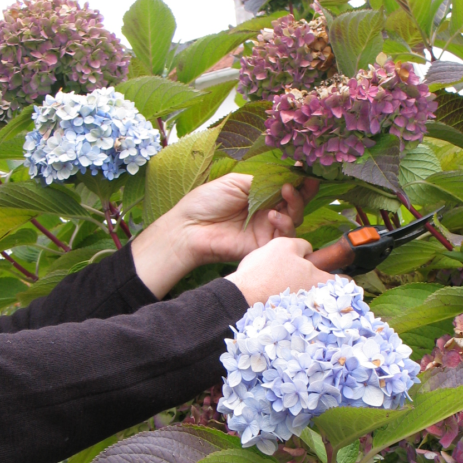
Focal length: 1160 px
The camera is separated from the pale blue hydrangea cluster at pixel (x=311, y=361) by 0.843 m.
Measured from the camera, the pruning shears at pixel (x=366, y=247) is 1.150 m away.
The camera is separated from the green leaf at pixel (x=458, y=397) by 0.836 m.
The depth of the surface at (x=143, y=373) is 1.100 m.
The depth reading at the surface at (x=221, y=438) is 0.937 m.
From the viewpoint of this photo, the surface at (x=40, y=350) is 1.095 m away.
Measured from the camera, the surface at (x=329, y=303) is 0.888 m away.
